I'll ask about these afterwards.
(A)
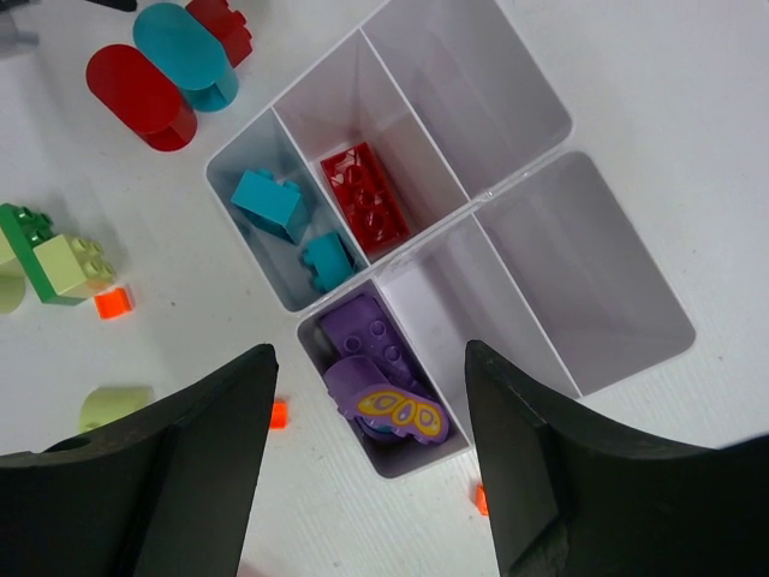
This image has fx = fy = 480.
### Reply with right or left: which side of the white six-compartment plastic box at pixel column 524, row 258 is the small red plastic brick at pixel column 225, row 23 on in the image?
left

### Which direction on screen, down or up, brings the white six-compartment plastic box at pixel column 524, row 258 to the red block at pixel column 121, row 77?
up

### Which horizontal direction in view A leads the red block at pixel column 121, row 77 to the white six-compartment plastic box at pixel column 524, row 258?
right

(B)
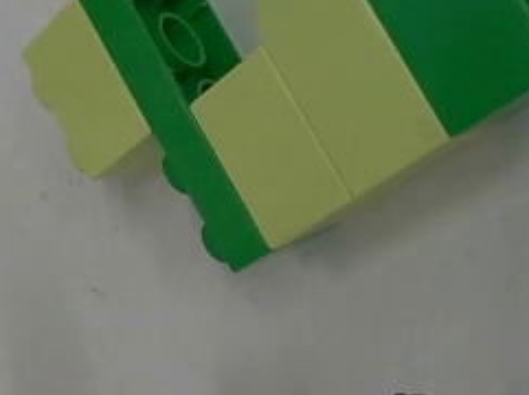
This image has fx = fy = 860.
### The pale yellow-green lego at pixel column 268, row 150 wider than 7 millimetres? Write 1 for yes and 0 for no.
1

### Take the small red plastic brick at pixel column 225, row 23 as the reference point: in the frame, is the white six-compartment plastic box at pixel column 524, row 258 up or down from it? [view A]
down

